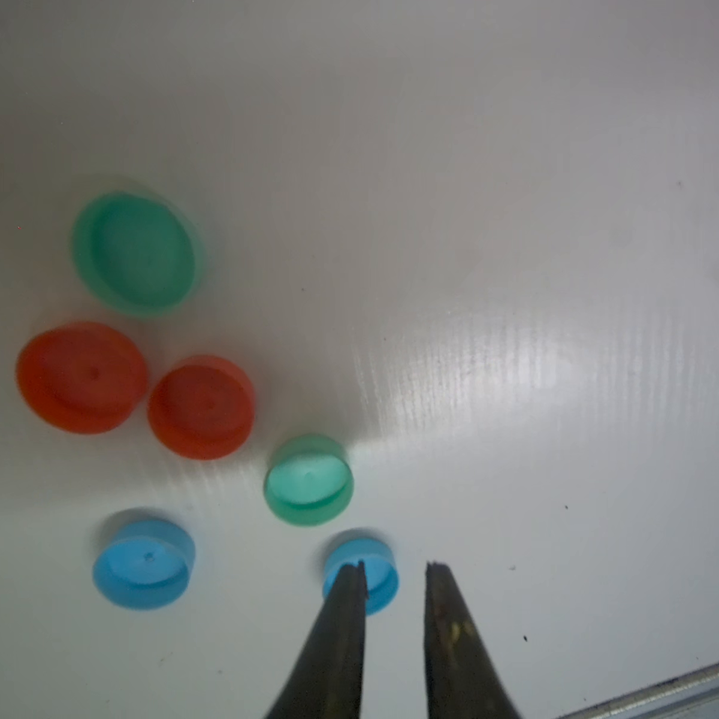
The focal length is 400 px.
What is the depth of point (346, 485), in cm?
12.7
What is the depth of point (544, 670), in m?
0.18
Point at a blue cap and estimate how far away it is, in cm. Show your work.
Location: (143, 567)
Opposite edges: (118, 605), (176, 525)
Apparent size = √((176 − 118)² + (605 − 525)²) = 99 px
True size ≈ 2.9 cm
Distance = focal length × true size ÷ apparent size = 400 × 2.9 ÷ 99 = 11.7 cm
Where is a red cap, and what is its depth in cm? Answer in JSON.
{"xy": [83, 378], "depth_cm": 10.2}
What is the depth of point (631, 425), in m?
0.14
